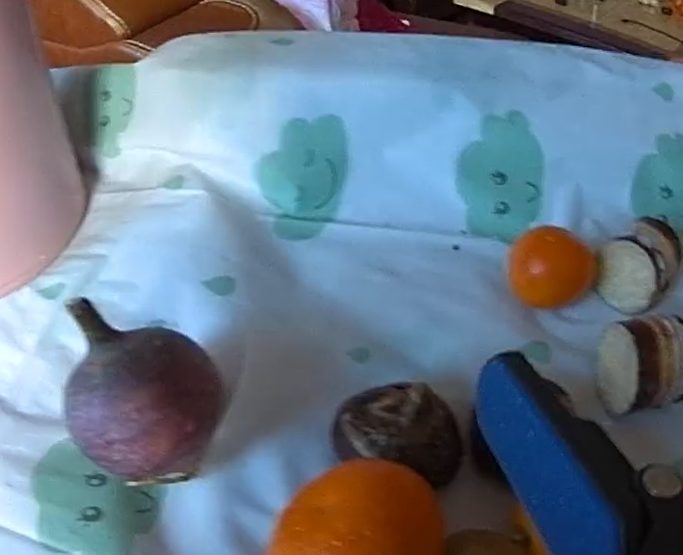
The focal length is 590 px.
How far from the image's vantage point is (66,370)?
21.2cm

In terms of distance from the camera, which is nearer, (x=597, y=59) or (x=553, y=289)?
(x=553, y=289)

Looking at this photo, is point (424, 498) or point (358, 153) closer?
point (424, 498)

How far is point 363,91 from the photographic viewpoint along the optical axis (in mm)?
291

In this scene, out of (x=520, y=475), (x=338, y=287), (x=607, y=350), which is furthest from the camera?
(x=338, y=287)

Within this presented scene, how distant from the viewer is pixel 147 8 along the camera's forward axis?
951mm

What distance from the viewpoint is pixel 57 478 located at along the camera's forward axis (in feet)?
0.578

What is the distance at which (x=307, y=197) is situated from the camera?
29.8cm

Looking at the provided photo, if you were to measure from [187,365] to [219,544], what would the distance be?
59 mm

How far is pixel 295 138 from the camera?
297 mm

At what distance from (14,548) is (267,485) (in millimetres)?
85

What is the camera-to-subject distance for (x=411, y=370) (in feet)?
0.728

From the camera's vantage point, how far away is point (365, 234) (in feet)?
0.919

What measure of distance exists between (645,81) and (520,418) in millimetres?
264

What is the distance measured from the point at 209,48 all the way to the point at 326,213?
11.9cm

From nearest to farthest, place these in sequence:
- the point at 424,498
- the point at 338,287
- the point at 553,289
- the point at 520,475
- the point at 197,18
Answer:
1. the point at 520,475
2. the point at 424,498
3. the point at 553,289
4. the point at 338,287
5. the point at 197,18

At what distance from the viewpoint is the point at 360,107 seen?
0.956ft

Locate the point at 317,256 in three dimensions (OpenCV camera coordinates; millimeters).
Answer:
(-11, -9, 270)

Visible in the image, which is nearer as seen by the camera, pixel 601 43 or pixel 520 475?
pixel 520 475

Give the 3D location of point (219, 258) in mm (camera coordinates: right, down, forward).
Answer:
(-55, -8, 261)

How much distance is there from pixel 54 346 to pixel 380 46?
225 mm

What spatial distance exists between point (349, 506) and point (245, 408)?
0.270 feet

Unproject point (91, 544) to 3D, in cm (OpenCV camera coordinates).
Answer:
(-7.4, 8.8, 16.1)
